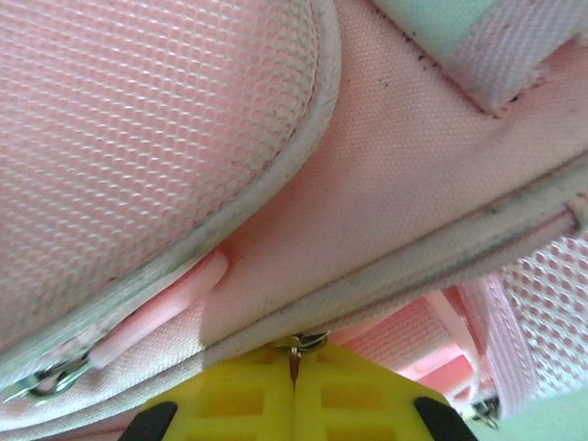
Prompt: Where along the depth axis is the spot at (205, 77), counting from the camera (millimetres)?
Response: It's roughly 71 millimetres from the lens.

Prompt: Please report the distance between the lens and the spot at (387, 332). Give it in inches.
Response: 3.5 inches or so.

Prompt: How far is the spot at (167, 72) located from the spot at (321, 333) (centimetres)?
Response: approx 6.0 centimetres

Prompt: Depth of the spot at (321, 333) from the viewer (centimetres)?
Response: It's roughly 7.8 centimetres from the lens.

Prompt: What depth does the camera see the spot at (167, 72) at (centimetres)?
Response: Roughly 7.1 centimetres from the viewpoint.

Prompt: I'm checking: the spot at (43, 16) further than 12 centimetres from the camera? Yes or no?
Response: No

